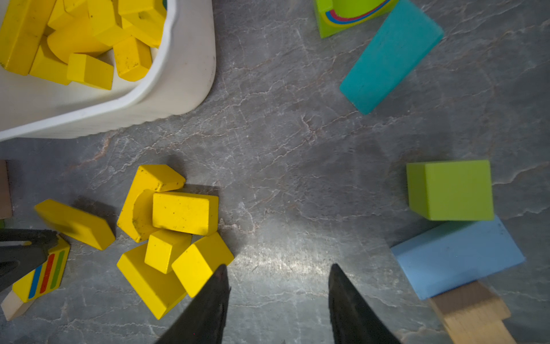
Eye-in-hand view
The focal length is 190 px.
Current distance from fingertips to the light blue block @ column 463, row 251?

11.4 cm

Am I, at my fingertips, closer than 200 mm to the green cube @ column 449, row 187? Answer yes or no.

yes

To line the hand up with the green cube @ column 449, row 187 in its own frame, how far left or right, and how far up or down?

9.4 cm to the right / 3.2 cm up

